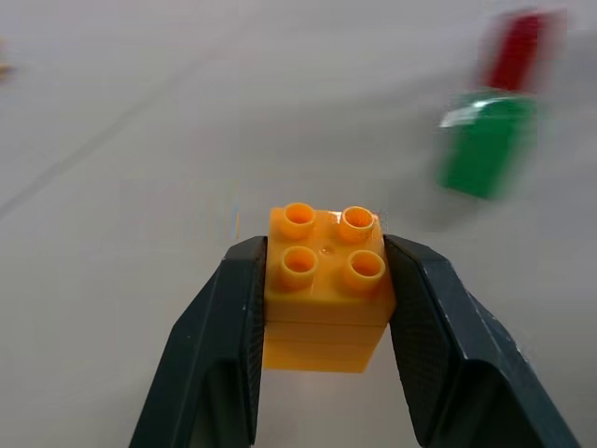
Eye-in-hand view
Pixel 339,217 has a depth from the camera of 10.2 centimetres.
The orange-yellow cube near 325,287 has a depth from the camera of 8.7 centimetres.
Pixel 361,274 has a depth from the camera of 9.1 centimetres.
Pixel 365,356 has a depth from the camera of 10.0 centimetres.
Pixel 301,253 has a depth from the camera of 8.9 centimetres.
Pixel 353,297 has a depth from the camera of 8.5 centimetres.
